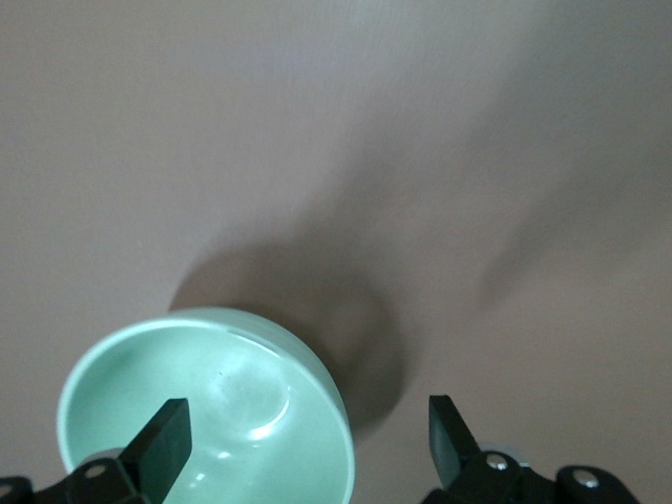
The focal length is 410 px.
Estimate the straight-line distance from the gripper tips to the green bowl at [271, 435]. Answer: Around 7.4 cm, I'd say.
